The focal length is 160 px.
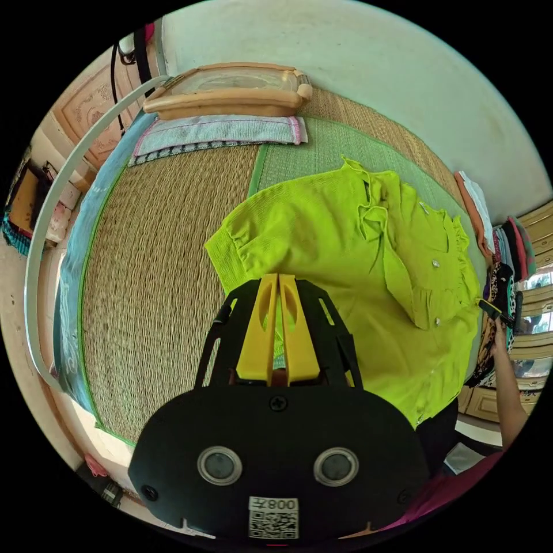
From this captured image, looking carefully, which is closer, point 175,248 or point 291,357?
point 291,357

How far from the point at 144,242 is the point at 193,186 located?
0.387ft

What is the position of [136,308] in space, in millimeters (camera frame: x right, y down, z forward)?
(-208, 39, 180)

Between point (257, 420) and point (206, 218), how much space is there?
0.245 m

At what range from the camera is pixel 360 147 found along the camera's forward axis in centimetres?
29.0

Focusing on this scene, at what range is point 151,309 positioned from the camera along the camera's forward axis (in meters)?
0.186

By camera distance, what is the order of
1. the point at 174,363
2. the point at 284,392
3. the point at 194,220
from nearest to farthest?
1. the point at 284,392
2. the point at 174,363
3. the point at 194,220

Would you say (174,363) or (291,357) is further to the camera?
(174,363)

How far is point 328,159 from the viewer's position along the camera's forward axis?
26.7cm

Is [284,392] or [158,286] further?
[158,286]

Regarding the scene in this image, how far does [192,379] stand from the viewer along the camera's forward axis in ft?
0.596

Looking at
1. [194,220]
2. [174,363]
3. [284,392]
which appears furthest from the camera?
[194,220]

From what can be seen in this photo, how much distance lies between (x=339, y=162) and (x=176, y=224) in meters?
0.331

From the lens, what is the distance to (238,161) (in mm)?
237

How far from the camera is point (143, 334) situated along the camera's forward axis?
178mm

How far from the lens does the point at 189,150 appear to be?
8.61 inches

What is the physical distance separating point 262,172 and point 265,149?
2.53 inches

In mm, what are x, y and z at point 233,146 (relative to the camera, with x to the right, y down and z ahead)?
(-86, -257, 239)

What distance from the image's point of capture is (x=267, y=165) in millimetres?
243

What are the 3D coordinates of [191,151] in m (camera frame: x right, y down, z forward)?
(-0.166, -0.249, 0.222)

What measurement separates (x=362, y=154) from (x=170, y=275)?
1.549 ft

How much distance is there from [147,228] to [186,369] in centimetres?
21.9

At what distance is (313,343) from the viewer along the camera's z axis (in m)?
0.074
